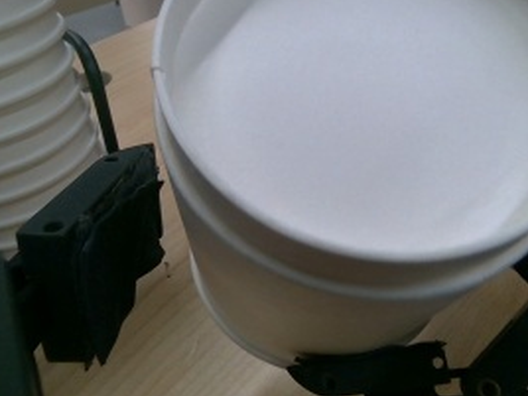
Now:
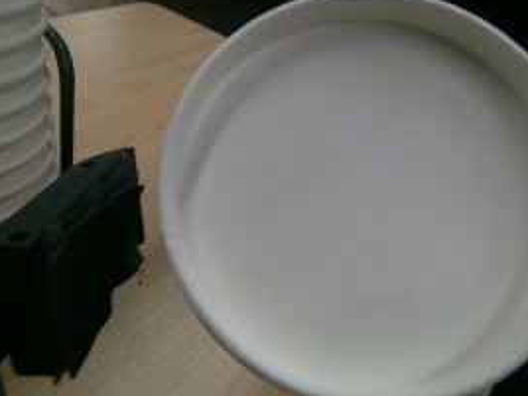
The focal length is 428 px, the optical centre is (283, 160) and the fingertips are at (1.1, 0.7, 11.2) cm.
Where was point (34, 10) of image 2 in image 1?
[45, 16]
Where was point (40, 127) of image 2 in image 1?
[80, 132]
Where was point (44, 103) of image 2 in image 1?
[81, 108]
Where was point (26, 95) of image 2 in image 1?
[58, 102]
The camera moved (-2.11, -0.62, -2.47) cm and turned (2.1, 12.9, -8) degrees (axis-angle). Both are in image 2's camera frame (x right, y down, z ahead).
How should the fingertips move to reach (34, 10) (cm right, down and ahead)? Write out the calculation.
In image 1: (45, 16)
Lens distortion: small
Corrected for the turn = (45, 16) rotated by (-2.1, -12.9, 8) degrees = (-70, -33)
Disparity in x = -70 - 34 = -104 px
Pixels from centre = -70 - 283 = -353 px
Depth = (focal length × move right - pixels from centre × move ahead) / disparity = (428 × (-2.11) - (-353) × (-2.47)) / (-104) = (-903.08 - 871.91) / (-104) = -1774.99 / (-104) = 17.1 cm
Right of the camera = (x - centre x) × depth / focal length = (34 - 283) × 17.1 / 428 = -9.9 cm
Down from the camera = (y - centre y) × depth / focal length = (10 - 160) × 17.1 / 428 = -6.0 cm
From the fingertips = (right, down, depth) - fingertips = (-9.9, -6.0, 17.1) - (1.1, 0.7, 11.2) = (-11.0, -6.7, 5.9) cm
Between the fingers? no
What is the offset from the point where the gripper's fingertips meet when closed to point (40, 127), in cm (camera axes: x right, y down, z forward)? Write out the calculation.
In image 1: (80, 132)
Lens distortion: small
Corrected for the turn = (80, 132) rotated by (-2.1, -12.9, 8) degrees = (-47, 105)
Disparity in x = -47 - 40 = -87 px
Pixels from centre = -47 - 283 = -330 px
Depth = (focal length × move right - pixels from centre × move ahead) / disparity = (428 × (-2.11) - (-330) × (-2.47)) / (-87) = (-903.08 - 815.1) / (-87) = -1718.18 / (-87) = 19.7 cm
Right of the camera = (x - centre x) × depth / focal length = (40 - 283) × 19.7 / 428 = -11.2 cm
Down from the camera = (y - centre y) × depth / focal length = (127 - 160) × 19.7 / 428 = -1.5 cm
From the fingertips = (right, down, depth) - fingertips = (-11.2, -1.5, 19.7) - (1.1, 0.7, 11.2) = (-12.3, -2.2, 8.5) cm
Between the fingers? no
